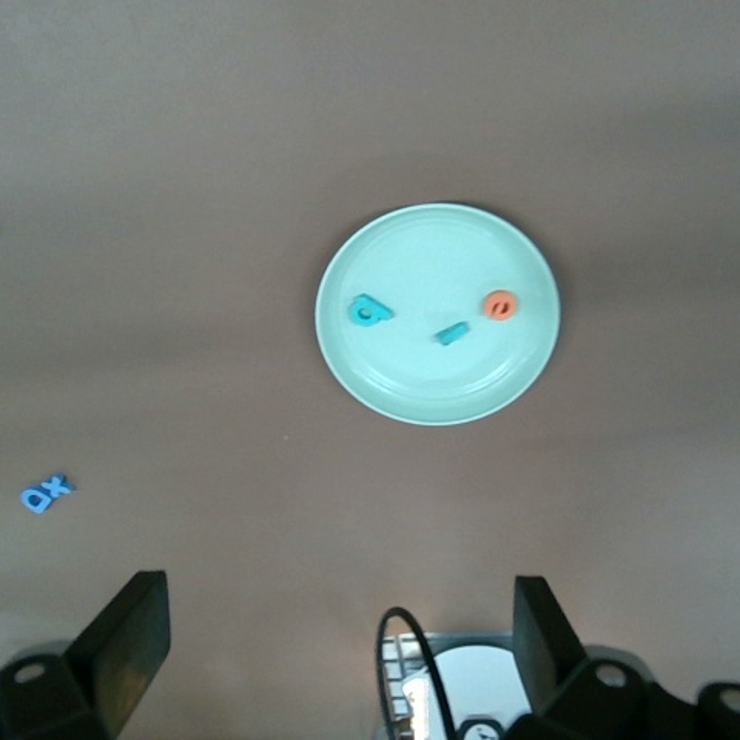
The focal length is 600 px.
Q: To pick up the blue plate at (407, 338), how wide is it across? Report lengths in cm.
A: Roughly 19.8 cm.
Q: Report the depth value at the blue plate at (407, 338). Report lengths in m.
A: Roughly 0.522 m.
